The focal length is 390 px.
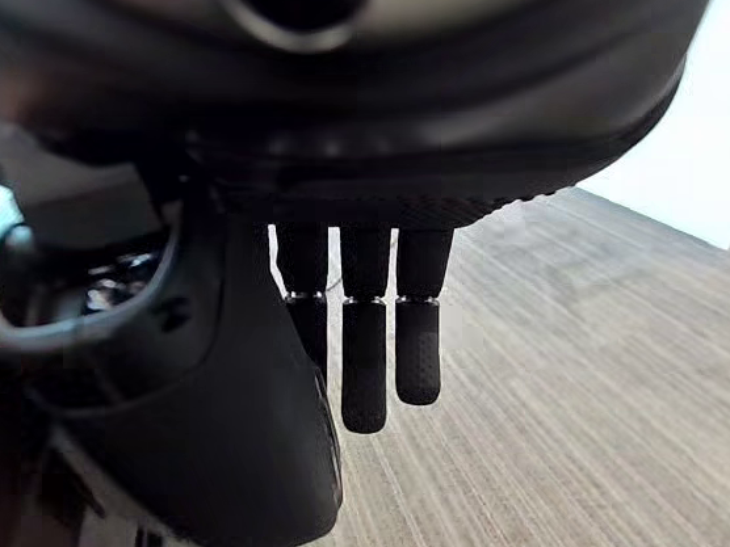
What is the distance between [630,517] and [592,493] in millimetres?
48

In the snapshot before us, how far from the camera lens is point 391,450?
0.668 m

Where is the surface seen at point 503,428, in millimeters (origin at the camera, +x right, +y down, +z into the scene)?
(225, 254, 650)

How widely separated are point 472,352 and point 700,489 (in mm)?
372

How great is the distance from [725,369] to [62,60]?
2.877 feet

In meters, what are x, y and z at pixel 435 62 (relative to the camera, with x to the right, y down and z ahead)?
(0.008, -0.025, 0.048)

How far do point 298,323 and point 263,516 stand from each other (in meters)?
0.059

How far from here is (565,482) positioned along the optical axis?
1.888 feet

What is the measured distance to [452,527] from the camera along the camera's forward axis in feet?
1.850

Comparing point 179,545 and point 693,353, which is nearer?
point 179,545

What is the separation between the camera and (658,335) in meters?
0.719

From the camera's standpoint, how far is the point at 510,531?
21.48 inches

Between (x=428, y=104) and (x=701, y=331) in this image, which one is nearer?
(x=428, y=104)

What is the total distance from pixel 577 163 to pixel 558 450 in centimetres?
67.0

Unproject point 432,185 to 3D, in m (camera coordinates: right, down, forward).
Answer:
(0.010, -0.014, 0.062)

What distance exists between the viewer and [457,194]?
0.212 ft

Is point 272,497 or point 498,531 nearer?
point 272,497

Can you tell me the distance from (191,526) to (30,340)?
0.040 metres

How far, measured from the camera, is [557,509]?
1.815 feet

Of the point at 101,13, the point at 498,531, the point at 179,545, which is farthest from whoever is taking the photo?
the point at 498,531

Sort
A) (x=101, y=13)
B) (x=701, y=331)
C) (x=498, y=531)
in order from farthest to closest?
(x=701, y=331), (x=498, y=531), (x=101, y=13)

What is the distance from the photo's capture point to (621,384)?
662mm

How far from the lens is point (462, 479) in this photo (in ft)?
1.993
